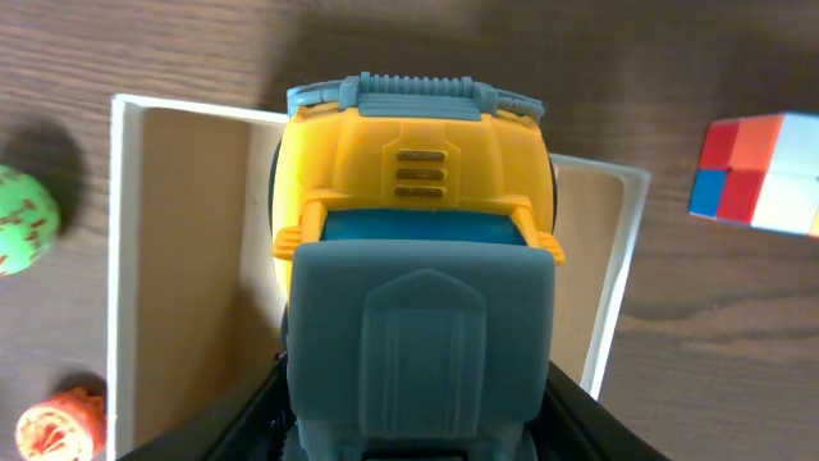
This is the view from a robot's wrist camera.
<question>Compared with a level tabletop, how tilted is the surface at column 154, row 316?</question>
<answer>~89 deg</answer>
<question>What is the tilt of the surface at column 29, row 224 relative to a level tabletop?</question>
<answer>~88 deg</answer>
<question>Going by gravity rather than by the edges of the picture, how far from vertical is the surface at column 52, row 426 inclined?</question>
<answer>~75 deg</answer>
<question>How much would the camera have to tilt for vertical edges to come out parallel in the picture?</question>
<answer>~79 deg</answer>
